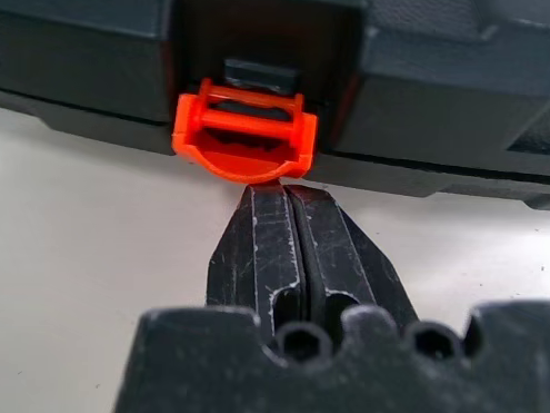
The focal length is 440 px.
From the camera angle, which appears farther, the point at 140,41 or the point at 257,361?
the point at 140,41

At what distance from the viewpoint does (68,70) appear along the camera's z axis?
0.271 ft

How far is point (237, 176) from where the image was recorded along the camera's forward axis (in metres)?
0.084

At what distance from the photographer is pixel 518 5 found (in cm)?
7.4

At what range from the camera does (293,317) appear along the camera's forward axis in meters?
0.065

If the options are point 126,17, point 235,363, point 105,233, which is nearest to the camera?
point 235,363

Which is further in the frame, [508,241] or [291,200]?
[508,241]

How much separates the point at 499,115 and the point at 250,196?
0.048 metres

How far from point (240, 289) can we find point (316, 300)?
1.1 centimetres

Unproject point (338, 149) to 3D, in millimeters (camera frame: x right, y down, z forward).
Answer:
(13, -12, 91)

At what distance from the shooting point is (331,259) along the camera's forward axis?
6.9cm

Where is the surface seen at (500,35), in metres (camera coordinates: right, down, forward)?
(0.037, -0.028, 0.073)

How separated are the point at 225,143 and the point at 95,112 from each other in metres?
0.032

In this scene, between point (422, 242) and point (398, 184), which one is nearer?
point (398, 184)

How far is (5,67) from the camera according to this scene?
8.4cm

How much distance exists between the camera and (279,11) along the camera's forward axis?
0.076m

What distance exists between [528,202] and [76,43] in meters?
0.130

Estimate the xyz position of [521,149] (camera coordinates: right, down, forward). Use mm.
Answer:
(50, -12, 91)

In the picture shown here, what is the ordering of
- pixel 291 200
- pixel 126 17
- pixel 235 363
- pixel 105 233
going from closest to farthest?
pixel 235 363 < pixel 126 17 < pixel 291 200 < pixel 105 233

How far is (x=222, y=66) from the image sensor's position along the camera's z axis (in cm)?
8.5

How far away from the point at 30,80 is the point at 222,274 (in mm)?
59

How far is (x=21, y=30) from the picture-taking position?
0.073m

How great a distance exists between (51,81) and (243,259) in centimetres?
5.6
